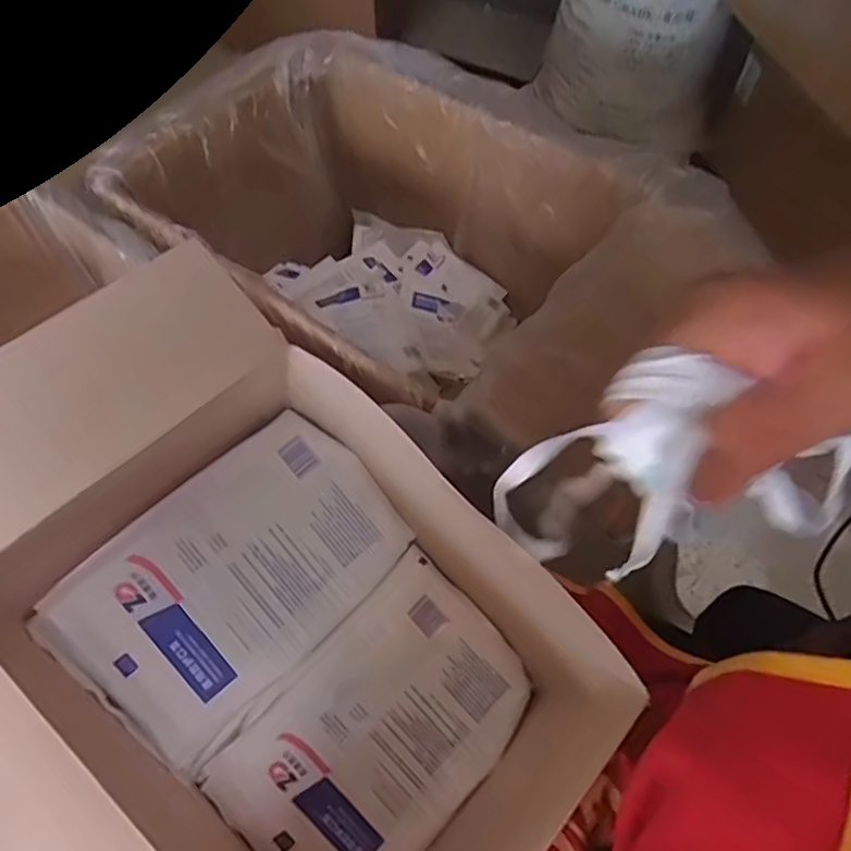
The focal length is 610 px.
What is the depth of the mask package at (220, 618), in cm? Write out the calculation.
Edges: (345, 446), (103, 700)
Physical size ≈ 21.7 cm
Size in the image = √((345 − 103)² + (700 − 446)²) = 351 px
Distance = focal length × physical size / size in the image = 610 × 21.7 / 351 = 37.7 cm
